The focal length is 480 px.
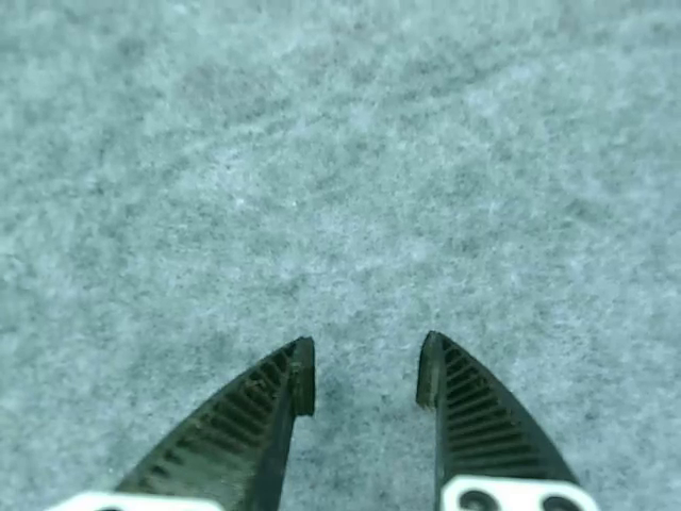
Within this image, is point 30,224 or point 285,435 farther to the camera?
point 30,224

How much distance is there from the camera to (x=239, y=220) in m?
0.14

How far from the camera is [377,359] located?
0.434 feet

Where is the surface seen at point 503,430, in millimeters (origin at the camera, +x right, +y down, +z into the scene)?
(27, 32, 88)

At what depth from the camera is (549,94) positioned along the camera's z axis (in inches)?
5.09

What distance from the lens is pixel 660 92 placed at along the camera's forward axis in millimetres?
127

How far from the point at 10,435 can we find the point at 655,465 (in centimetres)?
18.1

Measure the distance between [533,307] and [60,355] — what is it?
134 mm

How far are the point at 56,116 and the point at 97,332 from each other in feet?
0.21

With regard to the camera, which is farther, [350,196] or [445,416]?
[350,196]

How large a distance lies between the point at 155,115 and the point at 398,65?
7.0 centimetres

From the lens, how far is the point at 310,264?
5.26 inches

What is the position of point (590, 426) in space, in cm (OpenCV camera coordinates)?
(6.3, 4.5, 12.9)

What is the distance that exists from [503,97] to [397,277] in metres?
0.06

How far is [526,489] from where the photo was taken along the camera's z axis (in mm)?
73

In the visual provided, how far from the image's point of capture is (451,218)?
0.430 feet

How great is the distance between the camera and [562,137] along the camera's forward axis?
12.9cm

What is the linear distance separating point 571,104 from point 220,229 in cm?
10.2

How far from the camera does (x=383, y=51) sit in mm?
132

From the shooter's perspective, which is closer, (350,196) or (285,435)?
(285,435)

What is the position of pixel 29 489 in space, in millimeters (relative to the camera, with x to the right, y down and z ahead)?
(-95, 68, 139)
